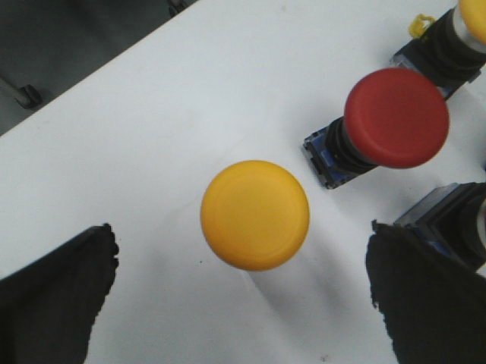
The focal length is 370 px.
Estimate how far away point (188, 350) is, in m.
0.188
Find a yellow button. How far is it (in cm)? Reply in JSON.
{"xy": [255, 206], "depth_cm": 12.7}
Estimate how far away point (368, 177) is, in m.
0.208
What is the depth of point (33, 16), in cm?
100.2
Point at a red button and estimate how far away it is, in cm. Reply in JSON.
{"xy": [396, 111], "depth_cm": 13.5}
